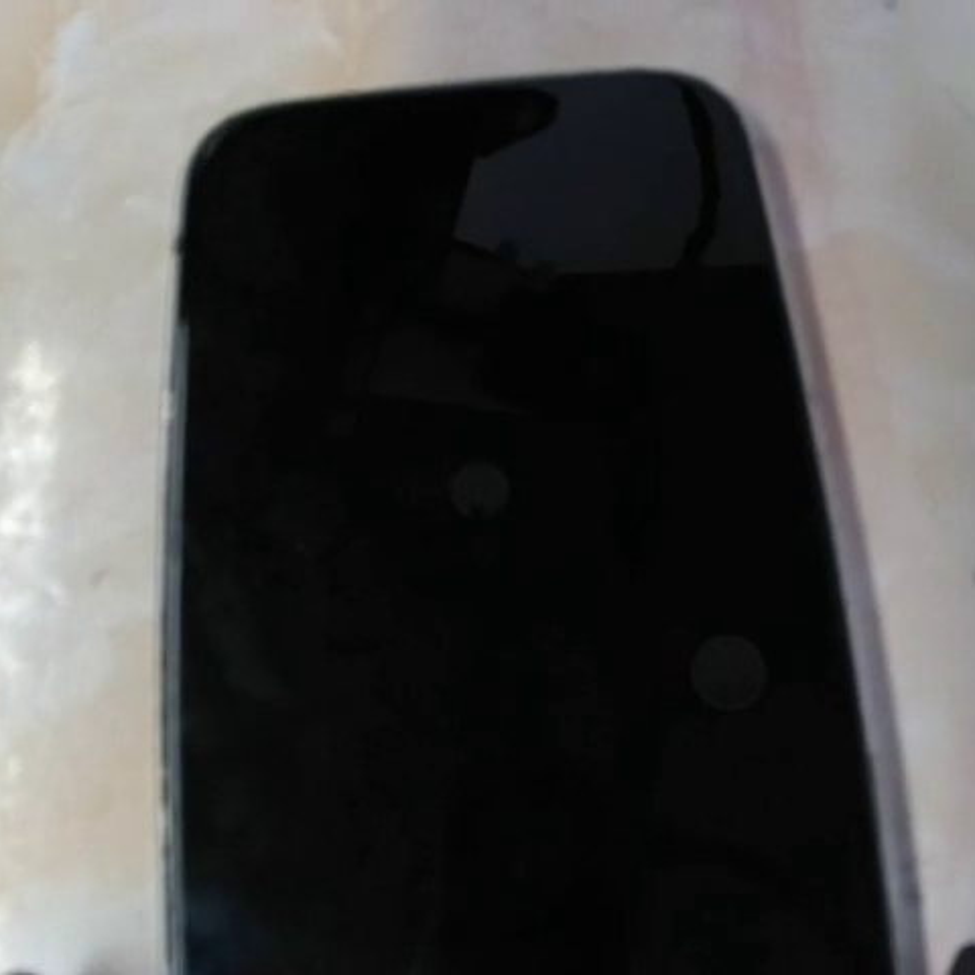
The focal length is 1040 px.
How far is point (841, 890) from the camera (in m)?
0.095
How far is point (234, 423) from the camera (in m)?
0.113
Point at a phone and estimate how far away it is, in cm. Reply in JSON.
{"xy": [510, 695], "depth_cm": 10.1}
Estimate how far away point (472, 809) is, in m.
0.097
